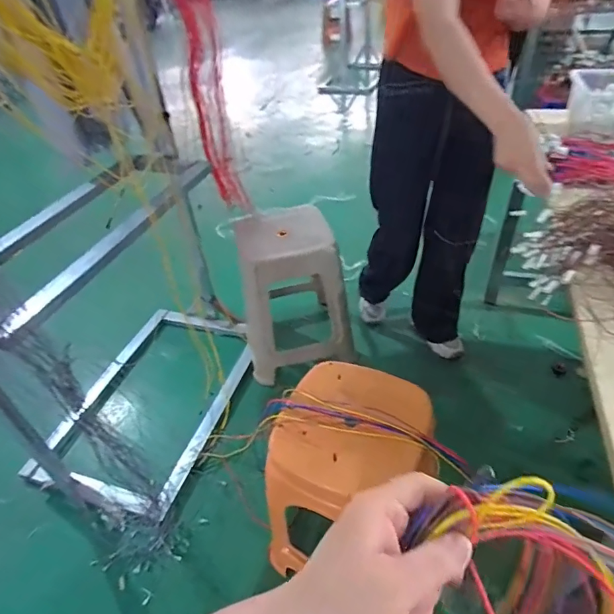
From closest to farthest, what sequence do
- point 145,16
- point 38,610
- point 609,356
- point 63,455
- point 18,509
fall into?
point 609,356
point 145,16
point 63,455
point 18,509
point 38,610

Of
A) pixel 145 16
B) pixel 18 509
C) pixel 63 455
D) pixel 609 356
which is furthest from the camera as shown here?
pixel 18 509

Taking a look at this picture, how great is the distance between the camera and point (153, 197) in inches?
39.47

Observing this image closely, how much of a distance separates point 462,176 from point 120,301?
0.981 meters

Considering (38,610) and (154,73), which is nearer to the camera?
(154,73)

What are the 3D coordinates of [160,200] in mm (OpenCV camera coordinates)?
(-351, -254, 1045)

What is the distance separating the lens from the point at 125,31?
42.15 inches

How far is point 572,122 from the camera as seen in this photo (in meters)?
1.061

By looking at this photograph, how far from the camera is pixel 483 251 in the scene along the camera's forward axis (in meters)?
1.494

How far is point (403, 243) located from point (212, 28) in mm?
810

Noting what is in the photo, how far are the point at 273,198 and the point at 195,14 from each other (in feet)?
3.345

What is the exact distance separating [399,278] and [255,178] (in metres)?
1.111

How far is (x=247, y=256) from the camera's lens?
1.402 m

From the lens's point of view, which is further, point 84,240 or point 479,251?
point 479,251

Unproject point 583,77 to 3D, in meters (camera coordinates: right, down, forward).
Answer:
(0.663, -0.552, 1.048)

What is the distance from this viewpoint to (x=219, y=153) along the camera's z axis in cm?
131.5

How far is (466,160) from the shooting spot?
1183 millimetres

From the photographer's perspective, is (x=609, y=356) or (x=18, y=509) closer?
(x=609, y=356)

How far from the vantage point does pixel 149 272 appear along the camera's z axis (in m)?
1.164

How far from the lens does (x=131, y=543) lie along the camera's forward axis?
1.081m

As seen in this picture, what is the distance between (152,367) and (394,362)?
2.806 ft

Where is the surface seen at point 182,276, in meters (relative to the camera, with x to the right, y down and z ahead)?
(-0.392, -0.095, 1.373)

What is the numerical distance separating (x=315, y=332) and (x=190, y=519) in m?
0.765
